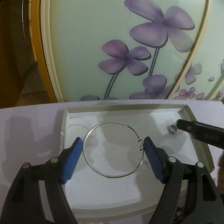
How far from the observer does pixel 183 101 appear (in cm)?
28.4

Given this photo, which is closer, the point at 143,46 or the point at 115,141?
the point at 115,141

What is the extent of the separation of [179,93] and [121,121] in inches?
34.98

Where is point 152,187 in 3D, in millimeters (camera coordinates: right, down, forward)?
(67, 125, 133)

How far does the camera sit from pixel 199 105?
0.946 feet

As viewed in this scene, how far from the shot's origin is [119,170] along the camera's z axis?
14.9 cm

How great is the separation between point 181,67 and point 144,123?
2.015ft

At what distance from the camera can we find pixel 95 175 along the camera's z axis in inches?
5.51

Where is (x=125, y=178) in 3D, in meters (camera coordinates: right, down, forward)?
(0.021, 0.105, 0.141)

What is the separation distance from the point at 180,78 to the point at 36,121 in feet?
2.69

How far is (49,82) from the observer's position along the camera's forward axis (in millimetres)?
484

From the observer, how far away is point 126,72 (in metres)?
0.56

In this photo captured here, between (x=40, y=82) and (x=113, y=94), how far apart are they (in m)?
1.44

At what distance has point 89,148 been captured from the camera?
6.51 inches

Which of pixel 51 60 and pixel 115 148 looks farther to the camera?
pixel 51 60

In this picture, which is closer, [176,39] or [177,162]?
[177,162]

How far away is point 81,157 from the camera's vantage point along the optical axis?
0.507 feet

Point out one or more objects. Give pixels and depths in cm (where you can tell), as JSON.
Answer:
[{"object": "silver ring", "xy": [171, 128]}, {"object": "white tray", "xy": [122, 106], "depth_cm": 20.6}, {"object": "thin silver bangle", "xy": [115, 177]}]
